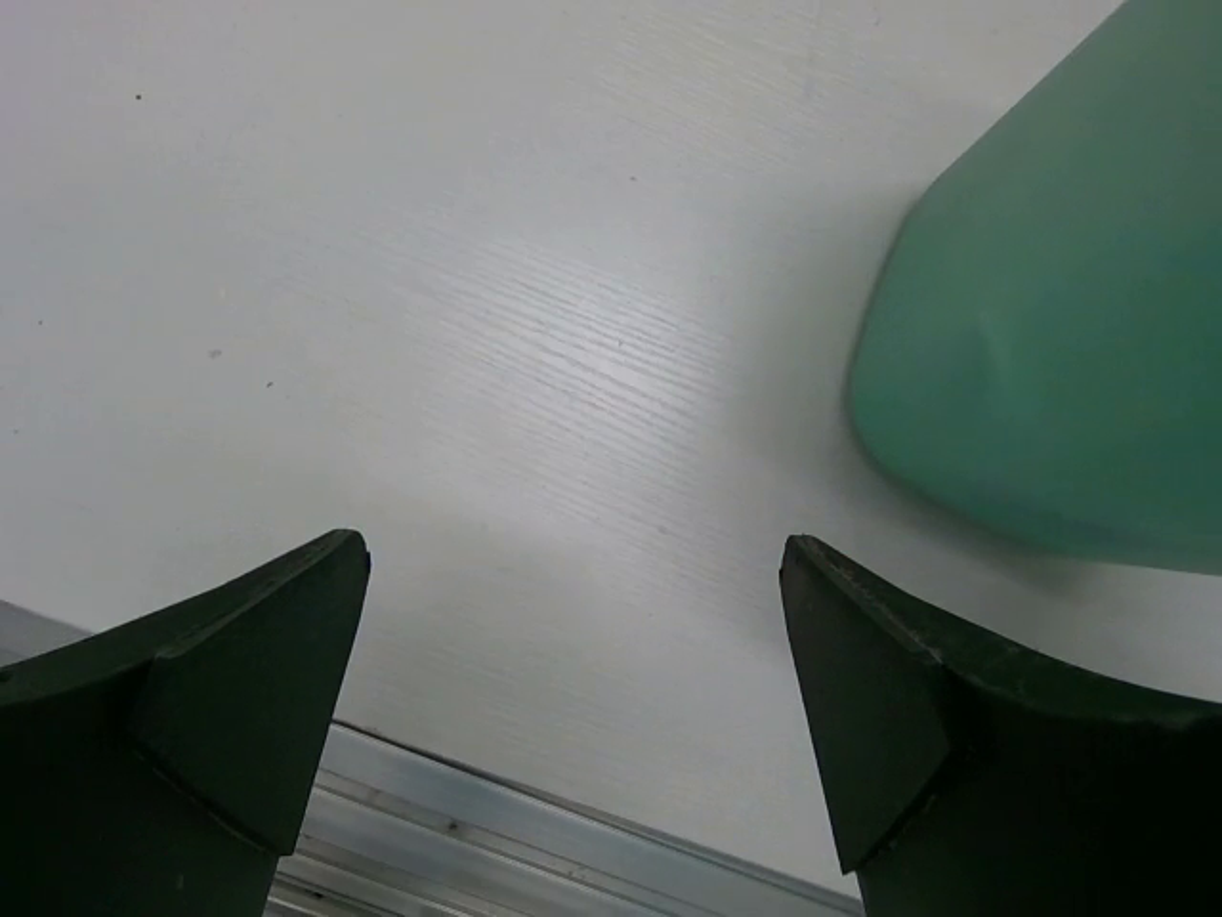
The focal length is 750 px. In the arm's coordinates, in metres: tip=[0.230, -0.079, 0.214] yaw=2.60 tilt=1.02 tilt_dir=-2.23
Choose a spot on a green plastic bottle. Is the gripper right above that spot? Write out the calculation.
Green plastic bottle: at (1037, 381)
Spot straight below the gripper: (505, 553)
Gap right in the image ≈ 0.163 m
Gap up in the image ≈ 0.056 m
Image right, in the arm's axes = (cos(yaw), sin(yaw)) = (cos(2.60), sin(2.60)) = (-0.857, 0.516)
Image up, in the arm's axes = (-sin(yaw), cos(yaw)) = (-0.516, -0.857)
Move = gap right × image right + gap up × image up = 0.163 × (-0.857, 0.516) + 0.056 × (-0.516, -0.857) = (-0.169, 0.036) m
Target = tip + move = (0.230, -0.079) + (-0.169, 0.036) = (0.061, -0.043) m
Length of the move = √((-0.169)² + 0.036²) = 0.173 m
Lined up (within 0.02 m)? 0.173 ≥ 0.02, so no
